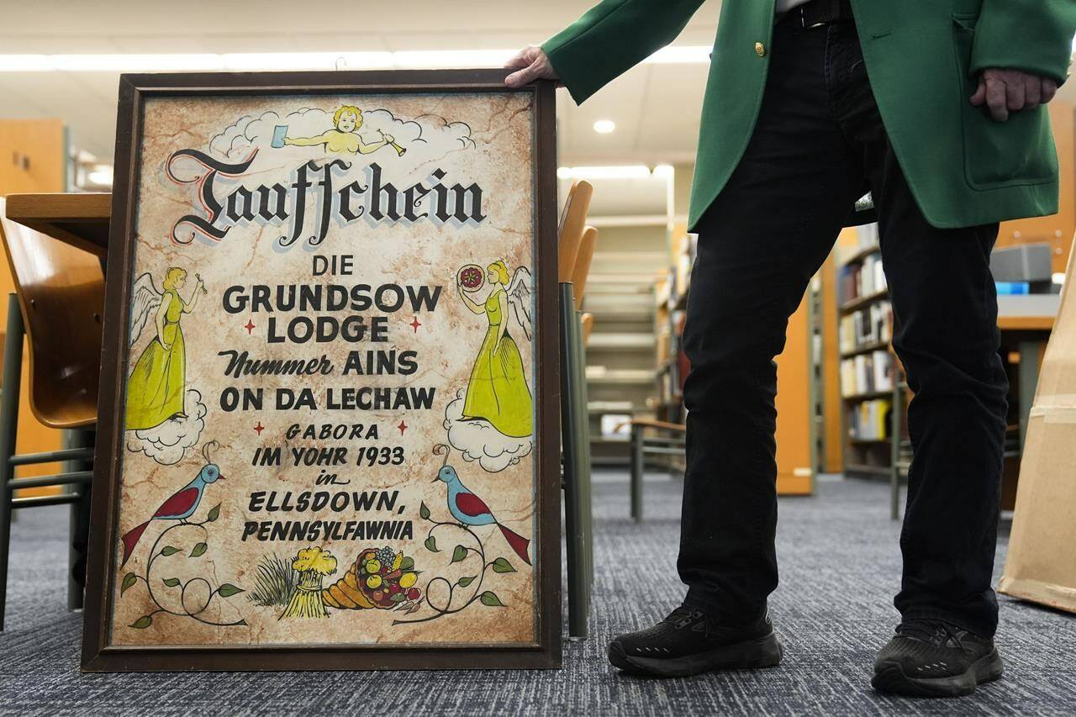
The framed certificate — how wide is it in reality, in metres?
0.76 m.
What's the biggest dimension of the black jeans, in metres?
0.98 m.
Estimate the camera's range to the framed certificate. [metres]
2.28 m.
